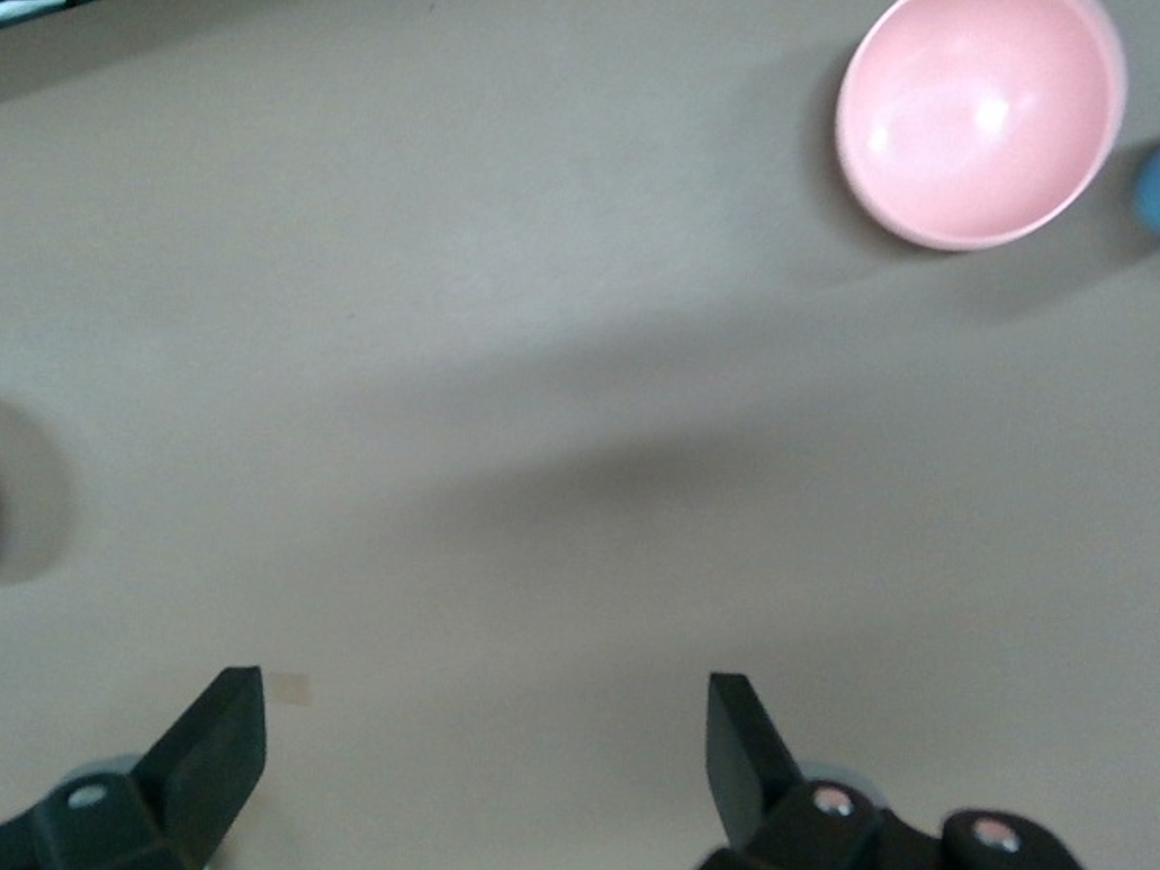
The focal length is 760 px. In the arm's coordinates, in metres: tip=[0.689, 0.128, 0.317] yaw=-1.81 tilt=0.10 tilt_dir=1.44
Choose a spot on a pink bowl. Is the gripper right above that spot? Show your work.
Pink bowl: at (978, 106)
Spot straight below the gripper: (568, 445)
Offset right in the image: about 0.228 m
Offset up in the image: about 0.192 m
Image right, in the arm's axes = (cos(yaw), sin(yaw)) = (cos(-1.81), sin(-1.81)) = (-0.237, -0.972)
Image up, in the arm's axes = (-sin(yaw), cos(yaw)) = (0.972, -0.237)
Move = offset right * image right + offset up * image up = 0.228 * (-0.237, -0.972) + 0.192 * (0.972, -0.237) = (0.133, -0.267) m
Target = tip + move = (0.689, 0.128) + (0.133, -0.267) = (0.822, -0.139) m
Length of the move = sqrt(0.133^2 + (-0.267)^2) = 0.298 m
Lined up (within 0.02 m)? 0.298 >= 0.02, so no
